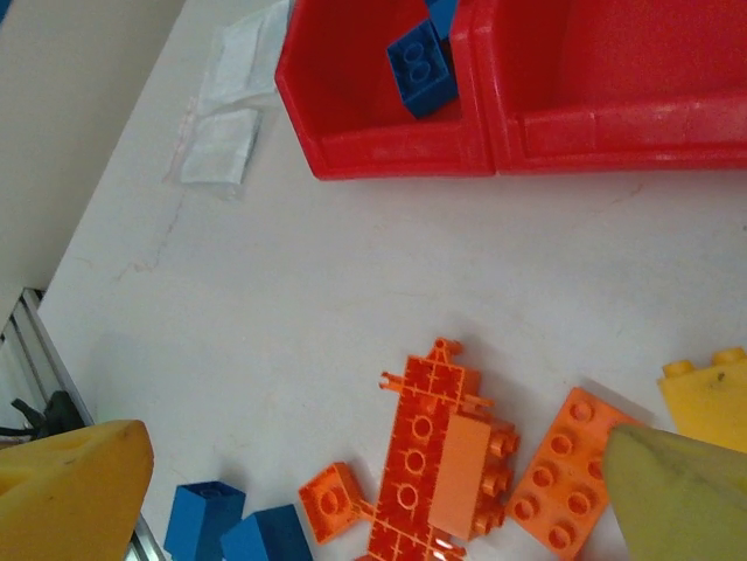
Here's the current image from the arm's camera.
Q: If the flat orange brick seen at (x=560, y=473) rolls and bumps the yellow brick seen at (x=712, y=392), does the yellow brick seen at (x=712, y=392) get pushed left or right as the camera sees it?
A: right
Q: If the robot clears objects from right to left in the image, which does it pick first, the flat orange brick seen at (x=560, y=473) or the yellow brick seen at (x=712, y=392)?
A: the yellow brick
